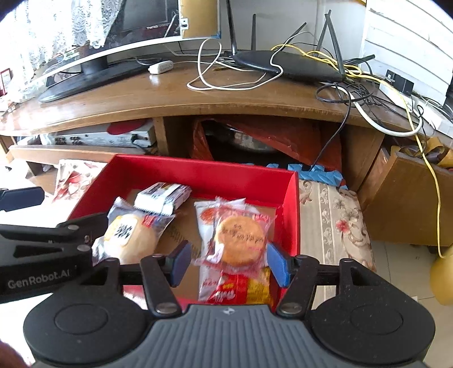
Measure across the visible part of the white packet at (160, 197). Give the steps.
True size ≈ 6.4 cm
Endpoints: (138, 193), (184, 202)
Apparent size = √((184 - 138)² + (202 - 193)²) = 47 px
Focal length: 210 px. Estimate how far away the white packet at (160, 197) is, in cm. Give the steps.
Depth = focal length × true size / apparent size = 210 × 6.4 / 47 = 28.6 cm
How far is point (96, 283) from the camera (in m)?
0.073
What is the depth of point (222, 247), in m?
0.195
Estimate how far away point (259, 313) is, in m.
0.055
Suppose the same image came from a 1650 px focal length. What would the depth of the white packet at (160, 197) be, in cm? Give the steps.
Depth = focal length × true size / apparent size = 1650 × 6.4 / 47 = 224.7 cm
